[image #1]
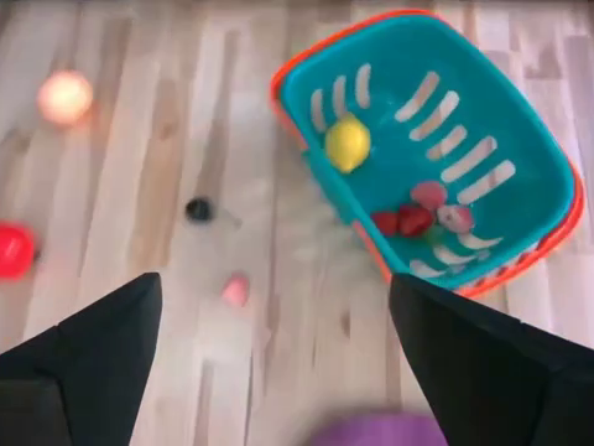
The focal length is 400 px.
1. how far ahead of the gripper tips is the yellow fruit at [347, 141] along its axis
28.1 centimetres
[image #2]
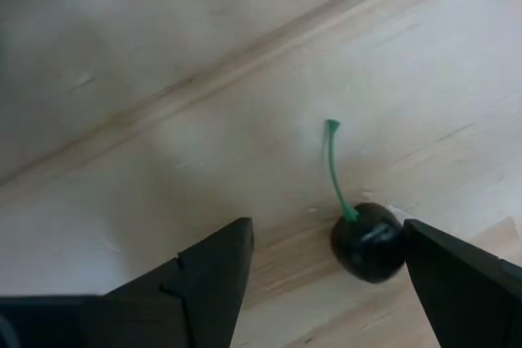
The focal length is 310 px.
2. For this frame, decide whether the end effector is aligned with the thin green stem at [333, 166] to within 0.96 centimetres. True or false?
false
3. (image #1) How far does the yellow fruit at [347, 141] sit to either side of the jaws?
7.8 centimetres right
